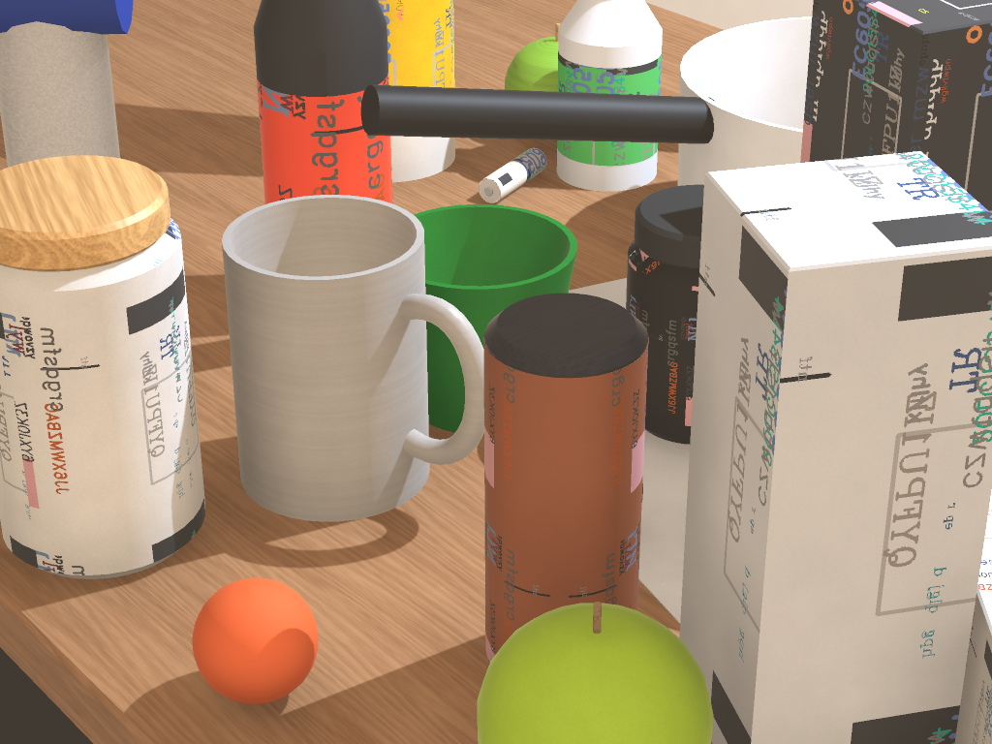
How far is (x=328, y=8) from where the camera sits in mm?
833

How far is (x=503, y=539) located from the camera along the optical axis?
0.635 m

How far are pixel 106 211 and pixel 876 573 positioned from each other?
0.291 metres

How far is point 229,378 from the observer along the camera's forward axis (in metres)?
0.859

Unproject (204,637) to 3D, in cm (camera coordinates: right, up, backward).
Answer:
(-9.7, -8.9, -63.9)

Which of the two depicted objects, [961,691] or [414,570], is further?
[414,570]

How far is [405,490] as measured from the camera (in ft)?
2.516

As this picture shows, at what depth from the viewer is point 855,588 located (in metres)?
0.578

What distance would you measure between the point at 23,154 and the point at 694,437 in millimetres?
326

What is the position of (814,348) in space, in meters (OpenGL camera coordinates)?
(0.089, 0.007, -0.532)

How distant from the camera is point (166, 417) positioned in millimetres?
702

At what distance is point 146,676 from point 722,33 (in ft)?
1.572

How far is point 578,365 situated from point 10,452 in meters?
0.230

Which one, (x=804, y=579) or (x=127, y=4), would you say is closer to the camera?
(x=804, y=579)

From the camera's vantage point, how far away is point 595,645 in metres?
0.575

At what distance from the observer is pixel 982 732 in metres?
0.596

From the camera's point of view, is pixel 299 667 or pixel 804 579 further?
pixel 299 667
